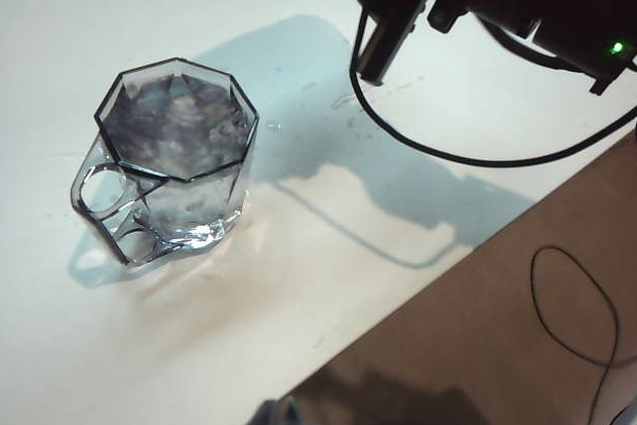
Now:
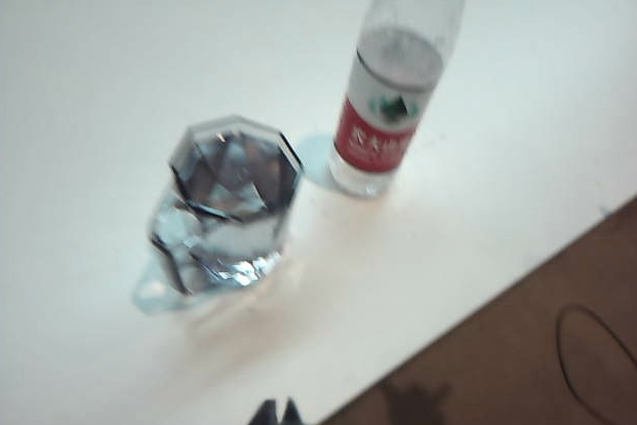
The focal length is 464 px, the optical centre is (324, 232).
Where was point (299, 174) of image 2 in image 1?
[253, 122]
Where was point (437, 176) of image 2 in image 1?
[413, 119]
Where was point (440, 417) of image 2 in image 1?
[417, 357]
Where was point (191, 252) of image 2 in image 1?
[132, 216]
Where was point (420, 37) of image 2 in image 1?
out of view
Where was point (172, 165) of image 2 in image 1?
[99, 119]
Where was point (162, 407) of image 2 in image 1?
[112, 388]
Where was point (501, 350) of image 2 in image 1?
[476, 290]
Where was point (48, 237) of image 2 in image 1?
out of view
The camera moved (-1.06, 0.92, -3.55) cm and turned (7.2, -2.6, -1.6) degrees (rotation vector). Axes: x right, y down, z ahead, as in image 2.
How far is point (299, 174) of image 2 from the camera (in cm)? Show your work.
Match in image 1: (253, 122)
Lens distortion: small
Without the rotation = (253, 122) rotated by (-7.2, 2.6, 1.6) degrees = (278, 181)
Shift in x = 278 - 299 = -21 px
Pixels from centre = 278 - 324 = -46 px
Depth = (focal length × move right - pixels from centre × move ahead) / shift = (464 × (-1.06) - (-46) × (-3.55)) / (-21) = (-491.84 - 163.3) / (-21) = -655.14 / (-21) = 31.2 cm
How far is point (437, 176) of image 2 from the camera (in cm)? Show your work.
Match in image 1: (413, 119)
Lens distortion: small
Without the rotation = (413, 119) rotated by (-7.2, 2.6, 1.6) degrees = (435, 181)
Shift in y = 181 - 176 = 5 px, too small to triangulate
Depth ≈ 45.9 cm
